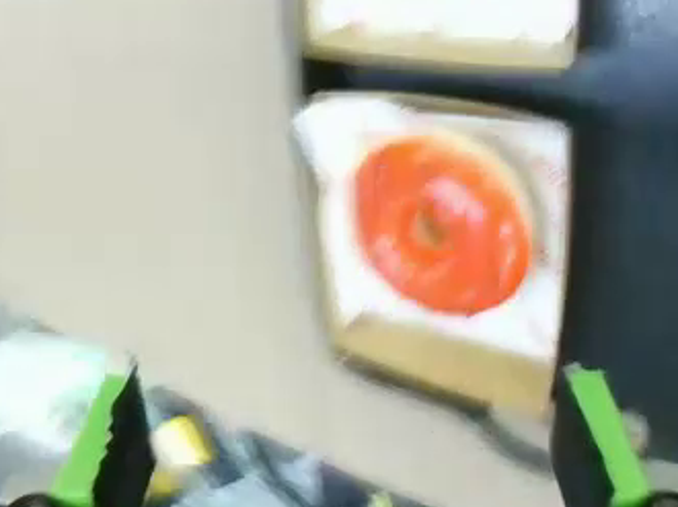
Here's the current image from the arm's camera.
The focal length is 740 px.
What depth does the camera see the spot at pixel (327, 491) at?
30.1 in.
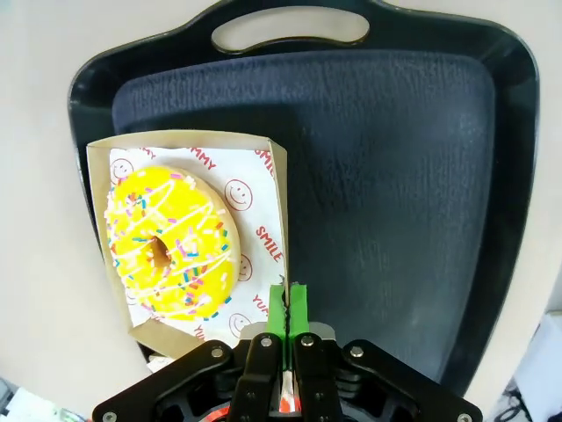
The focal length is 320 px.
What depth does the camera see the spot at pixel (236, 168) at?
6.0 in.
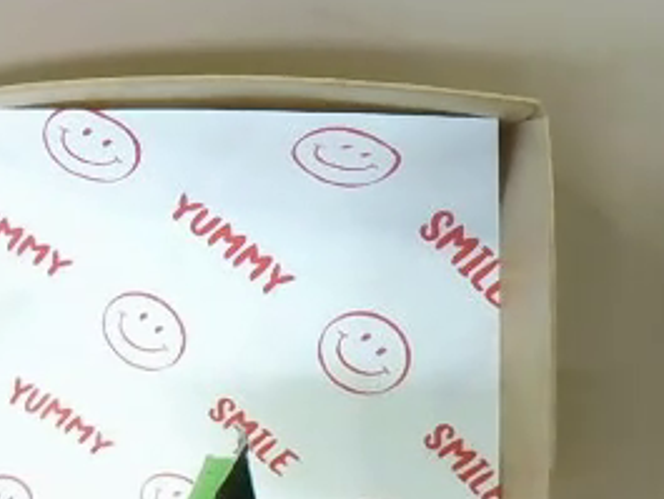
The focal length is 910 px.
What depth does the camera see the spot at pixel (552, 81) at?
5.9 in.
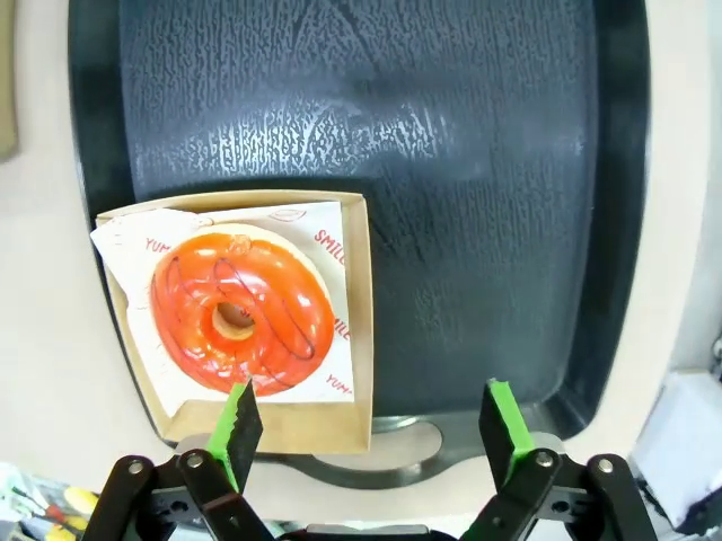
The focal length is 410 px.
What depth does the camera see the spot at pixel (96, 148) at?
6.7 in.
